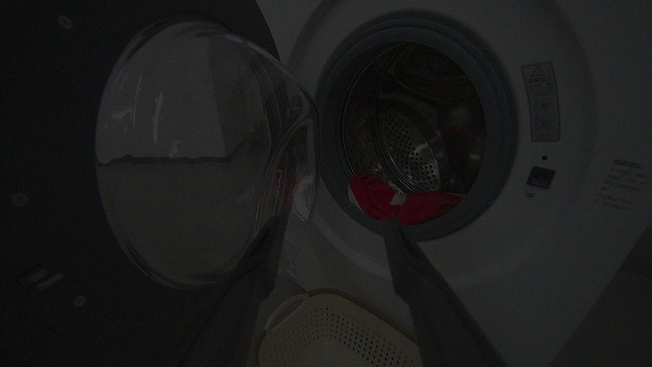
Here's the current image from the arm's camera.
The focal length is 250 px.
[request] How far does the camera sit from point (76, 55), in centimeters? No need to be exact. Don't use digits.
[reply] Fourteen centimetres.
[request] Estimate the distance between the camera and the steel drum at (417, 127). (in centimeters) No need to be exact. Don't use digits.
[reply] Seventy centimetres.
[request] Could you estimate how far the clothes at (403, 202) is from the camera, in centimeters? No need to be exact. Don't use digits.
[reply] Forty-seven centimetres.
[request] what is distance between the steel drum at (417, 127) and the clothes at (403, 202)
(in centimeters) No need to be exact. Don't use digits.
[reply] Thirty-three centimetres.
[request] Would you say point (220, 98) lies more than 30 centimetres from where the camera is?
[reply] No.
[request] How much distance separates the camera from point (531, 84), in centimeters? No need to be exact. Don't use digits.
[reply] Twenty-five centimetres.
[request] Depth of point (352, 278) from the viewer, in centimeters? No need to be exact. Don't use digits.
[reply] Fifty-two centimetres.
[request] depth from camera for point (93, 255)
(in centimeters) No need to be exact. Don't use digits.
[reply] Sixteen centimetres.
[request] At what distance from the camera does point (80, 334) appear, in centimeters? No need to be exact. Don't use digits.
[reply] Sixteen centimetres.
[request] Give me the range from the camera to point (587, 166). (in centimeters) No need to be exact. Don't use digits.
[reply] Twenty-three centimetres.
